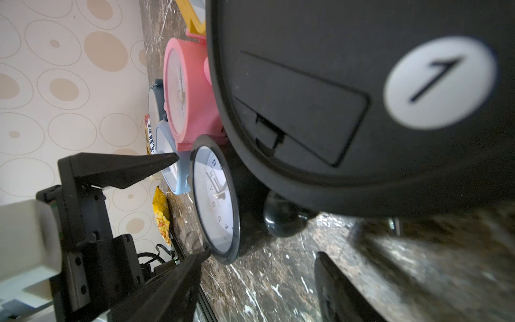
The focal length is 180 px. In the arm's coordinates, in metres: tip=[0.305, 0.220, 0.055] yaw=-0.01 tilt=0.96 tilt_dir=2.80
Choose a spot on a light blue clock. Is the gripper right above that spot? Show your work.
Light blue clock: at (177, 175)
Spot straight below the gripper: (311, 232)
Offset right in the image: about -0.188 m
Offset up in the image: about 0.000 m
Image right, in the arm's axes = (cos(yaw), sin(yaw)) = (cos(-0.01), sin(-0.01)) = (1.000, -0.010)
Image up, in the arm's axes = (-sin(yaw), cos(yaw)) = (0.010, 1.000)
Move = offset right * image right + offset up * image up = -0.188 * (1.000, -0.010) + 0.000 * (0.010, 1.000) = (-0.188, 0.002) m
Target = tip + move = (0.305, 0.220) + (-0.188, 0.002) = (0.117, 0.222) m
Length of the move = sqrt((-0.188)^2 + 0.002^2) = 0.188 m
Lined up (within 0.02 m)? 0.188 >= 0.02, so no
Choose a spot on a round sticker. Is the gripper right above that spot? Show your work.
Round sticker: at (440, 82)
Spot straight below the gripper: (311, 232)
Offset right in the image: about 0.060 m
Offset up in the image: about 0.074 m
Image right, in the arm's axes = (cos(yaw), sin(yaw)) = (cos(-0.01), sin(-0.01)) = (1.000, -0.010)
Image up, in the arm's axes = (-sin(yaw), cos(yaw)) = (0.010, 1.000)
Move = offset right * image right + offset up * image up = 0.060 * (1.000, -0.010) + 0.074 * (0.010, 1.000) = (0.061, 0.073) m
Target = tip + move = (0.305, 0.220) + (0.061, 0.073) = (0.366, 0.293) m
Length of the move = sqrt(0.061^2 + 0.073^2) = 0.095 m
Lined up (within 0.02 m)? 0.095 >= 0.02, so no
